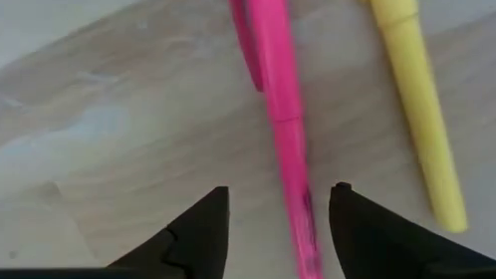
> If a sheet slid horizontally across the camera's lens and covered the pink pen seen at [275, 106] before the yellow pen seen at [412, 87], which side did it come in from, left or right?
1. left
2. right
1
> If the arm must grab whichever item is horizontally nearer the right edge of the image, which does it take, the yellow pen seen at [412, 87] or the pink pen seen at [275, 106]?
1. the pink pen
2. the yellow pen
2
